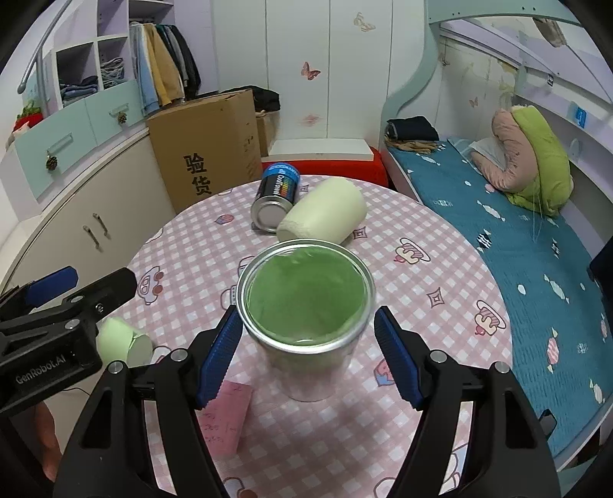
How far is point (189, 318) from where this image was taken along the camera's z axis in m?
0.244

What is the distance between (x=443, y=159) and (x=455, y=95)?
581mm

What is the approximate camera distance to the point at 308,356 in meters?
0.090

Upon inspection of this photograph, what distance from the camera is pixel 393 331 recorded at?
0.088 metres

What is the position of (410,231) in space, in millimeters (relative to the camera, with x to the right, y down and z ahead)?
(158, -27, 338)

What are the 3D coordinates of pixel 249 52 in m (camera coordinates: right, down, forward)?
(-0.358, -1.241, 1.074)

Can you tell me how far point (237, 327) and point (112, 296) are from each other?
0.222ft

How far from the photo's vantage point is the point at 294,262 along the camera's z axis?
130 millimetres

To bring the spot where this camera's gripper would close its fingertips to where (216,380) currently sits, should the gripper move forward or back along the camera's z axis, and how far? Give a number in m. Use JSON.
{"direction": "back", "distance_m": 0.055}

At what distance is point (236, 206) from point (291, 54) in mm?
1335

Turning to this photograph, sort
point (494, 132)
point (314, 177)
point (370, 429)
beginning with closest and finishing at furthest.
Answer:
point (370, 429) → point (314, 177) → point (494, 132)

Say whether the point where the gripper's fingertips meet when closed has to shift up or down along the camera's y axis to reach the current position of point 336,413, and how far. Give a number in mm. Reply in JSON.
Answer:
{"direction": "down", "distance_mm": 107}

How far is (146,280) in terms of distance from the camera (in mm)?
283

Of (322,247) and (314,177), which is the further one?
(314,177)

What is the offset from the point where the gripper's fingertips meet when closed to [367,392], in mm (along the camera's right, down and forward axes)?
(55, 94, 54)

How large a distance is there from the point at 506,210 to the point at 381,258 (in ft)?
3.499

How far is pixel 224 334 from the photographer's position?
88mm

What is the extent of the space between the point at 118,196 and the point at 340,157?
46.27 inches

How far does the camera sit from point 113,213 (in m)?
0.687

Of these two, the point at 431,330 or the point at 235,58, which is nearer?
the point at 431,330

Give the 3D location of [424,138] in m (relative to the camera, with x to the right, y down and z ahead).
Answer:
(0.721, -0.675, 1.201)

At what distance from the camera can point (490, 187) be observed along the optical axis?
1007mm

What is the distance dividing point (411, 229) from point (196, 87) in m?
1.503

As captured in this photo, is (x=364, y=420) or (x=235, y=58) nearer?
(x=364, y=420)

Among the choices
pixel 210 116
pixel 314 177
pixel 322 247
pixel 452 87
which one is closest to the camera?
pixel 322 247

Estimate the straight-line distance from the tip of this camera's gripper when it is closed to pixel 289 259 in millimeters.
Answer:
33

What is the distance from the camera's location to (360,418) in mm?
165
